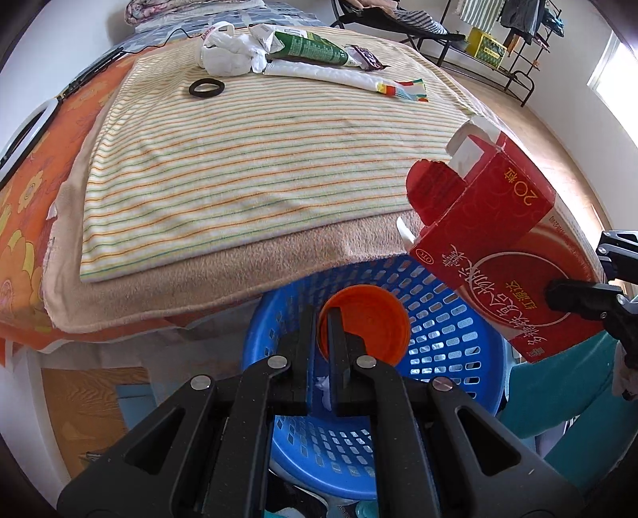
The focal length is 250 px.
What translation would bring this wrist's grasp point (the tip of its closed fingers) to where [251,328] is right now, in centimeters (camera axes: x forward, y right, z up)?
(4.3, -5.1, -2.3)

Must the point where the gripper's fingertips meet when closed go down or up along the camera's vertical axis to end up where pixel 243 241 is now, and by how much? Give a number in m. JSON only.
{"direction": "up", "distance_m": 0.041}

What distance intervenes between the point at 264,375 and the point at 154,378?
42.2cm

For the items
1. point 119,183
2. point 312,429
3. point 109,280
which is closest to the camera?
point 109,280

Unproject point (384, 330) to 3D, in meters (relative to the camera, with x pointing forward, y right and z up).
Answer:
(0.117, 0.033, -0.040)

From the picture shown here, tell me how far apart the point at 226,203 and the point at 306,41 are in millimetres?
243

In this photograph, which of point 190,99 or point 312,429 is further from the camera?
point 312,429

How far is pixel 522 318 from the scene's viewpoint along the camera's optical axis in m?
0.10

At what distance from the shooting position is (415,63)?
36.0cm

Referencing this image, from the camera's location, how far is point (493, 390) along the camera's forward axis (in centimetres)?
17.2

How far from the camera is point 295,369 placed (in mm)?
77

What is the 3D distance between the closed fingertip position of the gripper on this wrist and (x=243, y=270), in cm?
5.0

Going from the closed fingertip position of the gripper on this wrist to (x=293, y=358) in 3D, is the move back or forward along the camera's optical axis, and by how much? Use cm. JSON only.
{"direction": "back", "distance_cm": 4.9}

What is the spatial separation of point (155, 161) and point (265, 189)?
100mm

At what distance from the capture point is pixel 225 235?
13.7 cm

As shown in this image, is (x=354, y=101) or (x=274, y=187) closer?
(x=274, y=187)

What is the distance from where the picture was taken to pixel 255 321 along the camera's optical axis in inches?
6.94

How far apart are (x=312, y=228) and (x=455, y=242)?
8.5cm

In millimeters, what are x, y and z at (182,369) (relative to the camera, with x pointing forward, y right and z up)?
(341, -236, -203)

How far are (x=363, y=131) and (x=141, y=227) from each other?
19.8 centimetres

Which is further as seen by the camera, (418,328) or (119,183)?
(418,328)

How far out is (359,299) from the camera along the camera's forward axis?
0.399 ft

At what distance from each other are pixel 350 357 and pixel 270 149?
159 millimetres

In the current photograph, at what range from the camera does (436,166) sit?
9.7 centimetres

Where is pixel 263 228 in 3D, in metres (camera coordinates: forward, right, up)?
(0.143, -0.033, 0.014)

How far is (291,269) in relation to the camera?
0.14 m

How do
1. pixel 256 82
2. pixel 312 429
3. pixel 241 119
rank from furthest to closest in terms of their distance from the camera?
pixel 312 429 → pixel 256 82 → pixel 241 119
